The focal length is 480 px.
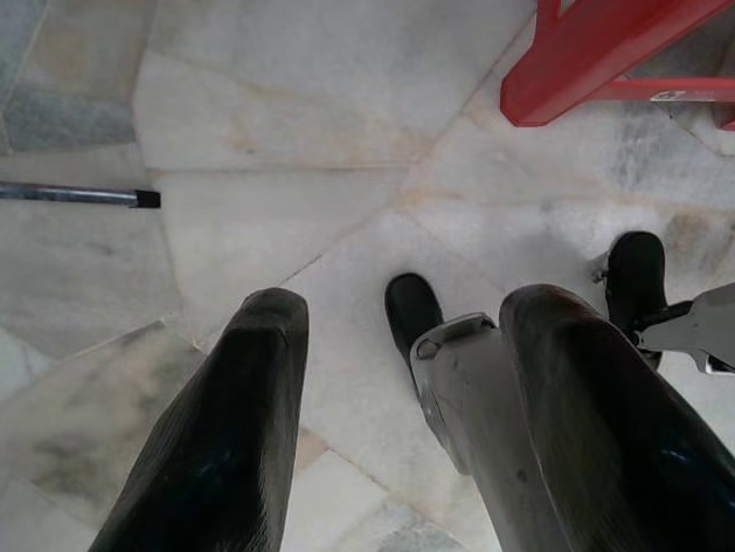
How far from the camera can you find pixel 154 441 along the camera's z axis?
61 millimetres

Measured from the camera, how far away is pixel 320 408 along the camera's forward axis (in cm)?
64.9

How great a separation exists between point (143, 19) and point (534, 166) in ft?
1.756

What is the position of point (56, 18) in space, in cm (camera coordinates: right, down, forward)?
(-39.1, -32.5, 60.5)

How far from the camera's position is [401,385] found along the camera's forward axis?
644 millimetres

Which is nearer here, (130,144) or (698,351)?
(698,351)

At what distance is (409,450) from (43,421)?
502mm

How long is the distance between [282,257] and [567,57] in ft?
1.310

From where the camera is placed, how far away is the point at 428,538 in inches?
26.21

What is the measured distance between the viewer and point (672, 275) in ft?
2.095

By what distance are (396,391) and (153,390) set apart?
330mm

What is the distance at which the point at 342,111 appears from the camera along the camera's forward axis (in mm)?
617

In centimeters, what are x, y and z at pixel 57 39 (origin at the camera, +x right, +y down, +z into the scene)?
(-39.2, -30.0, 60.7)

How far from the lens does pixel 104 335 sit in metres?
0.641

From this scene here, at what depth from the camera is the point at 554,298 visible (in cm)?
8.8

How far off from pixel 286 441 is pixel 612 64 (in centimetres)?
45.5

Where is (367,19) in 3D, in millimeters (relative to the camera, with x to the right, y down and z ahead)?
(0, -327, 605)

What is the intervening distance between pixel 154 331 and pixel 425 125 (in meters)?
0.450

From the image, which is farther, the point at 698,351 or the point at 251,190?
the point at 251,190

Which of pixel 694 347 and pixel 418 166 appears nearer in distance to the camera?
pixel 694 347

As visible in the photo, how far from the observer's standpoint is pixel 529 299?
93 millimetres
